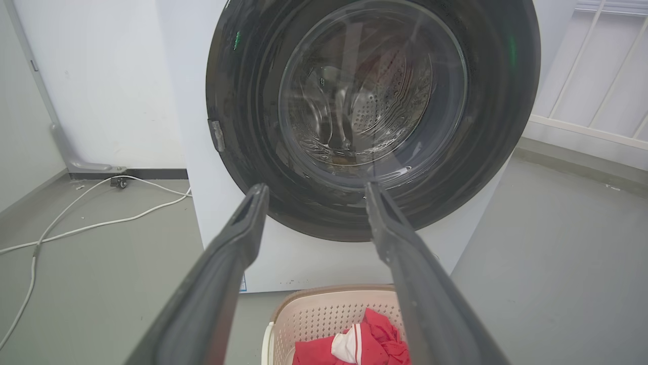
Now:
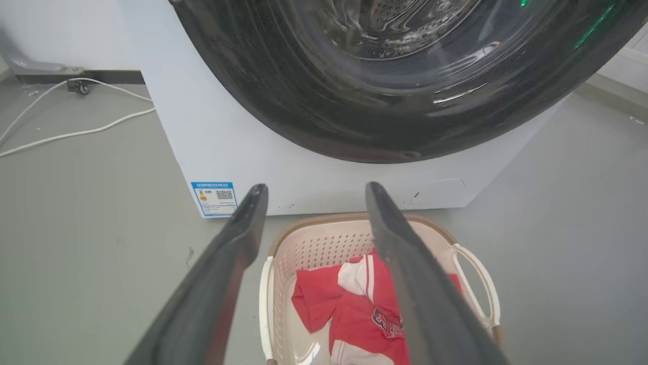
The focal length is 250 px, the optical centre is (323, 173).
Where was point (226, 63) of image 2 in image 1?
[245, 179]
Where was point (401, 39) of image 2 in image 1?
[360, 154]
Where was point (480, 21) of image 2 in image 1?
[413, 141]
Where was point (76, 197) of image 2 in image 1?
[108, 277]
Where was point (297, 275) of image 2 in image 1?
[296, 346]
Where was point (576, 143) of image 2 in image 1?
[553, 213]
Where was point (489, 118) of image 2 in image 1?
[434, 204]
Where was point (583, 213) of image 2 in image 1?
[566, 279]
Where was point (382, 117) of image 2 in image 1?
[354, 207]
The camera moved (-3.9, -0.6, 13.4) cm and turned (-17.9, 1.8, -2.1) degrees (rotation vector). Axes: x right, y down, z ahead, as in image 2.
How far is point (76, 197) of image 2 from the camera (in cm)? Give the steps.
Same point in image 1: (108, 277)
Lens distortion: too large to triangulate
Depth ≈ 57.4 cm
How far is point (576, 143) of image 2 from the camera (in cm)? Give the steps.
Same point in image 1: (553, 213)
Lens distortion: too large to triangulate
Depth ≈ 92.0 cm
